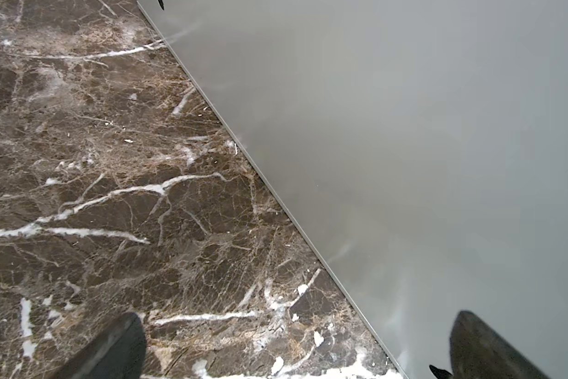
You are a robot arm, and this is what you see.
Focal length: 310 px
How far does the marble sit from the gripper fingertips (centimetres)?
26.6 cm

